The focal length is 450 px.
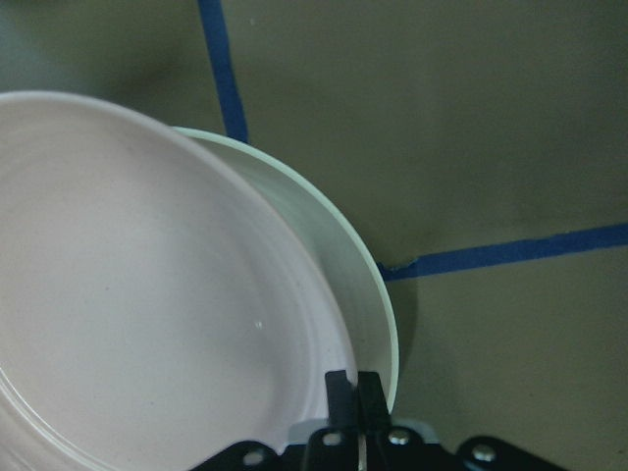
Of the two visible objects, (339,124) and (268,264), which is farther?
(339,124)

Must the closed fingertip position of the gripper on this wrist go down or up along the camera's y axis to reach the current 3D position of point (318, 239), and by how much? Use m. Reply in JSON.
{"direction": "up", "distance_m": 0.056}

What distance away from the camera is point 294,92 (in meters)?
0.200

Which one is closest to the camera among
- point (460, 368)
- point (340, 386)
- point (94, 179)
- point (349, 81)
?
point (340, 386)

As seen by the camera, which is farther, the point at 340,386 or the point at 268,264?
the point at 268,264

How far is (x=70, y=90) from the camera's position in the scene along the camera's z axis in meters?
0.212

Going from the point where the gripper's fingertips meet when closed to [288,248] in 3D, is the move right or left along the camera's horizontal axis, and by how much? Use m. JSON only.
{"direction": "left", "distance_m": 0.023}

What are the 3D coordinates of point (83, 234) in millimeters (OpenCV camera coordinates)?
(-95, -1, 186)

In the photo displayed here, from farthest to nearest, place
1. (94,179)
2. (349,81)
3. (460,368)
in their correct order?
(460,368) > (349,81) > (94,179)

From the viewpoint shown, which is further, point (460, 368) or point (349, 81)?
point (460, 368)

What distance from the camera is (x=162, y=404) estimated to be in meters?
0.205

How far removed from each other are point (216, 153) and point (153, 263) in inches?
2.06

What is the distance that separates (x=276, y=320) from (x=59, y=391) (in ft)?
0.359

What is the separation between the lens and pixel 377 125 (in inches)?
7.83

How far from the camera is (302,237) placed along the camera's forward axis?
20.2 centimetres

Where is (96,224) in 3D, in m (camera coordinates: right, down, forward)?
(-0.089, -0.005, 0.184)

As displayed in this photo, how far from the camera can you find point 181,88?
20.6cm

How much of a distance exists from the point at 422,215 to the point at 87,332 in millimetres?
157

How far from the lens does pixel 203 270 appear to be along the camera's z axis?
18.8cm

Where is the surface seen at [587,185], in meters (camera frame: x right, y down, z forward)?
(0.116, -0.022, 0.194)

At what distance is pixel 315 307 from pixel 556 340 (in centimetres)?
12.0

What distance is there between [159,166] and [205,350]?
8.1 centimetres

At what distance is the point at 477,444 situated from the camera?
0.107 m

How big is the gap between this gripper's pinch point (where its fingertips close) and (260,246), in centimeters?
6.5

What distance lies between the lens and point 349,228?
188 millimetres

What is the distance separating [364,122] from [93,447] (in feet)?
0.633

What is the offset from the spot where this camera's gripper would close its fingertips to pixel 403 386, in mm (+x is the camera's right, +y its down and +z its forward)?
(31, 16, 64)
